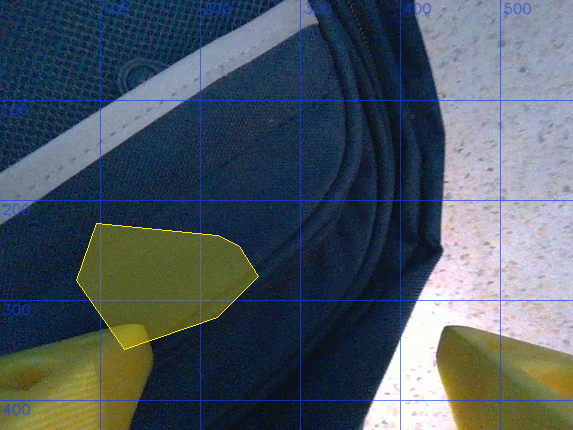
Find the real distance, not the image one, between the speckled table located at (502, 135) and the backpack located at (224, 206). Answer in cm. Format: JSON {"value_cm": 15}
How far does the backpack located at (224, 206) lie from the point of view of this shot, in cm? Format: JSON {"value_cm": 11}
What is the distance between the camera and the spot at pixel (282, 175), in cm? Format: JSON {"value_cm": 11}
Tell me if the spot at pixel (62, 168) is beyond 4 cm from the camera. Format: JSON {"value": true}
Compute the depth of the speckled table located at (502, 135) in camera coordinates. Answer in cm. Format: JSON {"value_cm": 18}
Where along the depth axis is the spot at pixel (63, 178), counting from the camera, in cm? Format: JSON {"value_cm": 9}
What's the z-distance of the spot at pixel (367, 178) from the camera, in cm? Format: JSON {"value_cm": 13}
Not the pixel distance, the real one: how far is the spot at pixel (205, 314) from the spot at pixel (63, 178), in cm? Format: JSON {"value_cm": 5}
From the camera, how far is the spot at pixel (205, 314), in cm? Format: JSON {"value_cm": 10}
